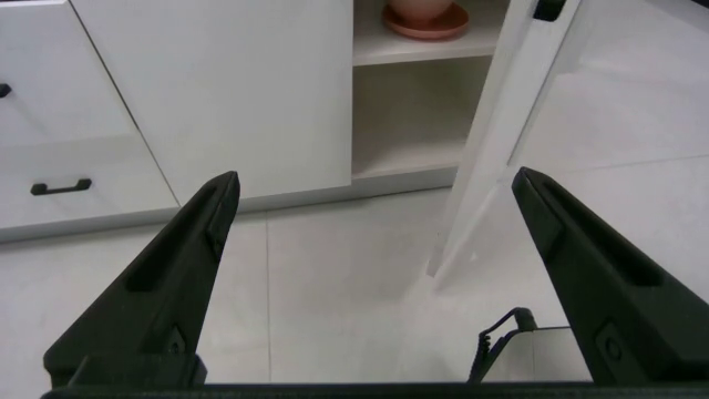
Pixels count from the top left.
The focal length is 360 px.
- what is distance of the shelf located at x=428, y=50 to the camera
(Unit: m)
- 0.659 m
- how far between the spot at x=235, y=19 and the shelf located at x=428, y=50
(Unit: m)
- 0.337 m
- How far into the scene is the spot at x=483, y=268, counting from the camera in m?
- 0.828 m
- What is the distance between the spot at x=634, y=135 and the spot at x=382, y=233, measured point to point in m?
- 0.970 m
